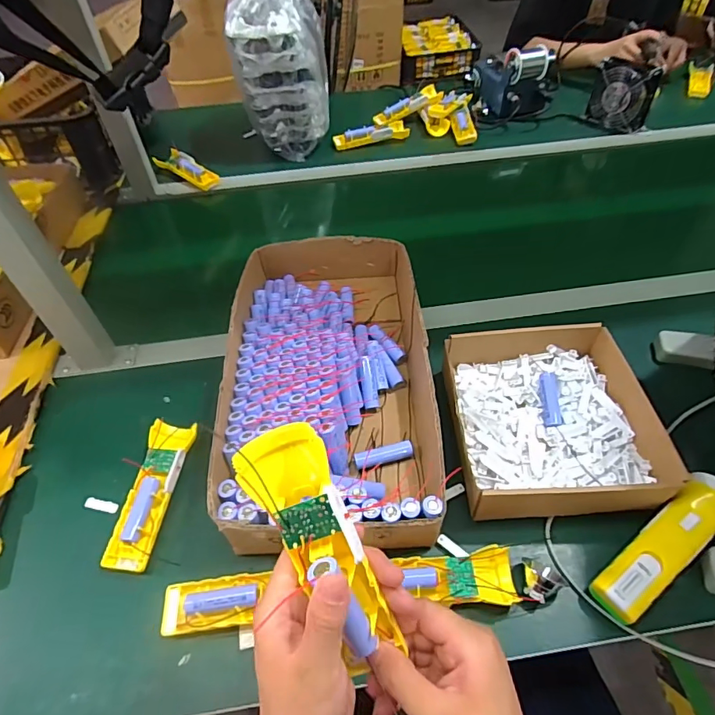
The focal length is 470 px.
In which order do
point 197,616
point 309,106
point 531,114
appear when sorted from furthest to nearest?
1. point 531,114
2. point 309,106
3. point 197,616

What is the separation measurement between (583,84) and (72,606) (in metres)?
1.482

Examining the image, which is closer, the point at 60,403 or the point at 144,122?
the point at 60,403

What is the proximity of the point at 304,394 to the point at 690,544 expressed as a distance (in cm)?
40.2

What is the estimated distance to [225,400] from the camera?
509 millimetres

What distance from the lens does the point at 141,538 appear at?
47.4 centimetres

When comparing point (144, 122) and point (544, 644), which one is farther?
point (144, 122)

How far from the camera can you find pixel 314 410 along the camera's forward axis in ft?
1.653

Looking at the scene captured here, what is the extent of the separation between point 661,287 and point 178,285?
932mm

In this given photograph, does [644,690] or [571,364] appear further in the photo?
[644,690]

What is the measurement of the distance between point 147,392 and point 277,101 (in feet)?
2.158

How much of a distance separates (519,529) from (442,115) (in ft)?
3.021

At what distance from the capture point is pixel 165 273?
3.399 ft

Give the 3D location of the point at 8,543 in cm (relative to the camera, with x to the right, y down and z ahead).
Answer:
(-36.7, 19.6, 49.3)

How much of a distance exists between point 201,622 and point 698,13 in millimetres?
2028

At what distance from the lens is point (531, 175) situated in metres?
1.297

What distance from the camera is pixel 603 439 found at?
0.516m

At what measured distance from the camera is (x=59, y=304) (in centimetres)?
55.5

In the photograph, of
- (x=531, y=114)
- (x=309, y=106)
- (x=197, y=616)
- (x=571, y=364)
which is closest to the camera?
(x=197, y=616)

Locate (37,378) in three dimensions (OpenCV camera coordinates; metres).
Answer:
(-0.427, 0.028, 0.624)

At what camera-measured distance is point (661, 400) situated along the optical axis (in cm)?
59.9

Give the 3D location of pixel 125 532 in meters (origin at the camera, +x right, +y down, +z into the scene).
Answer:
(-0.235, 0.177, 0.473)

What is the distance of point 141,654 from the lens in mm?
426
